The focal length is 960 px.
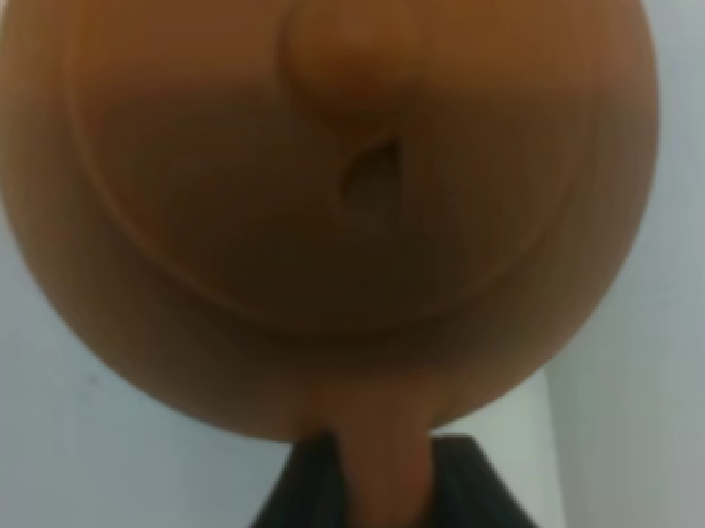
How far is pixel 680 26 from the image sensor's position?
0.33 m

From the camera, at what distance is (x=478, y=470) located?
0.11m

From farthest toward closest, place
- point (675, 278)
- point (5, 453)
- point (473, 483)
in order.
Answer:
point (675, 278) → point (5, 453) → point (473, 483)

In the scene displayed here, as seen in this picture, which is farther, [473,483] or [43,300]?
[43,300]

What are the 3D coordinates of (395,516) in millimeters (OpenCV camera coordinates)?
(5, 27, 104)

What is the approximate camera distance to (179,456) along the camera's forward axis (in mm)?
224

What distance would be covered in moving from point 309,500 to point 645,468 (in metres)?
0.30

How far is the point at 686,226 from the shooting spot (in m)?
0.34

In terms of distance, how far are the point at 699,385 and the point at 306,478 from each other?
11.07 inches

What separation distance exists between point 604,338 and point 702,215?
0.188ft

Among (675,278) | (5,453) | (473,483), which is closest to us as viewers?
(473,483)

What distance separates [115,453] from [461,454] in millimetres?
123

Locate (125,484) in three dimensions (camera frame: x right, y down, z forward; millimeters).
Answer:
(-50, 48, 214)

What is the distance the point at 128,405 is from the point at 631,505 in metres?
0.23

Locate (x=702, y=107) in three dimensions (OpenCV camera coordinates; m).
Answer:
(0.119, -0.053, 0.327)

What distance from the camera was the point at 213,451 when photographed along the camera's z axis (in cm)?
23.1

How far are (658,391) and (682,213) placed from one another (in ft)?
0.22

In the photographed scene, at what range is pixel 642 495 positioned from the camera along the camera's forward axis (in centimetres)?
36.8

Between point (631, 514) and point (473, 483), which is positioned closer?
point (473, 483)

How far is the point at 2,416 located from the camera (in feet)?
0.64

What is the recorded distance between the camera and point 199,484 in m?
0.23

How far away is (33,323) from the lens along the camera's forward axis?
0.20 meters
